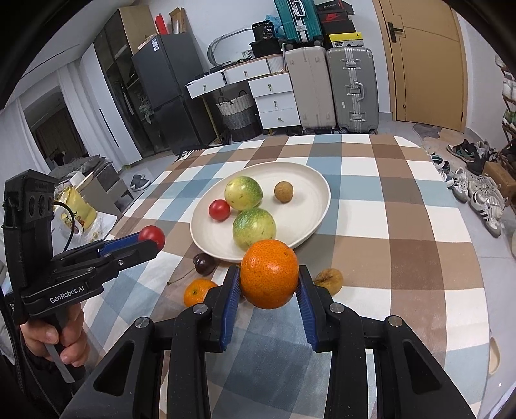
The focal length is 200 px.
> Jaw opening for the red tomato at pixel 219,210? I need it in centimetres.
Around 3.1 cm, I'd say.
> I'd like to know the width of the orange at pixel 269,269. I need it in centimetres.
Somewhere near 3.2 cm.
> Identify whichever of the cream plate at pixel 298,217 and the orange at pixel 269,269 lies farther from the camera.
It would be the cream plate.
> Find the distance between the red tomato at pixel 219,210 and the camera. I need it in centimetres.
Close to 27.4 cm.
